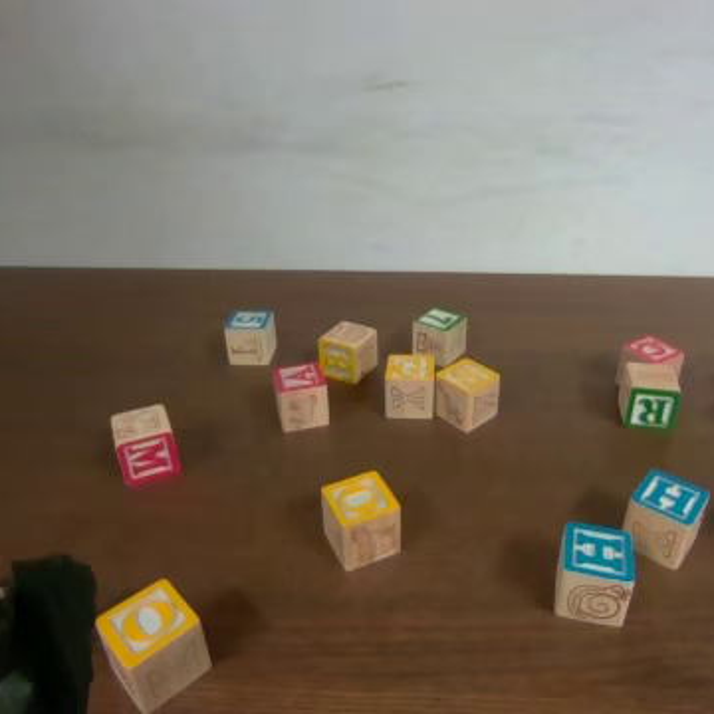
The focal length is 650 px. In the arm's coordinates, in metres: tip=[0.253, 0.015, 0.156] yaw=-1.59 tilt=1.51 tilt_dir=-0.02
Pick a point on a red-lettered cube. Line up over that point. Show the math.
Red-lettered cube: pixel (145, 447)
Where the gripper would land: below the image
Gap right in the image: about -0.143 m
Gap up in the image: about 0.216 m
Image right, in the arm's axes = (cos(yaw), sin(yaw)) = (cos(-1.59), sin(-1.59)) = (-0.019, -1.000)
Image up, in the arm's axes = (-sin(yaw), cos(yaw)) = (1.000, -0.019)
Move = gap right * image right + gap up * image up = -0.143 * (-0.019, -1.000) + 0.216 * (1.000, -0.019) = (0.219, 0.139) m
Goal = tip + move = (0.253, 0.015) + (0.219, 0.139) = (0.472, 0.154) m
Length of the move = sqrt(0.219^2 + 0.139^2) = 0.259 m
Lined up to begin with (within 0.02 m)? 0.259 >= 0.02, so no
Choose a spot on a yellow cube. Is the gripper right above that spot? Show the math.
Yellow cube: pixel (357, 498)
Where the gripper would land: below the image
Gap right in the image: about -0.022 m
Gap up in the image: about 0.170 m
Image right, in the arm's axes = (cos(yaw), sin(yaw)) = (cos(-1.59), sin(-1.59)) = (-0.019, -1.000)
Image up, in the arm's axes = (-sin(yaw), cos(yaw)) = (1.000, -0.019)
Move = gap right * image right + gap up * image up = -0.022 * (-0.019, -1.000) + 0.170 * (1.000, -0.019) = (0.170, 0.019) m
Goal = tip + move = (0.253, 0.015) + (0.170, 0.019) = (0.423, 0.034) m
Length of the move = sqrt(0.170^2 + 0.019^2) = 0.171 m
Lined up (within 0.02 m)? 0.171 >= 0.02, so no
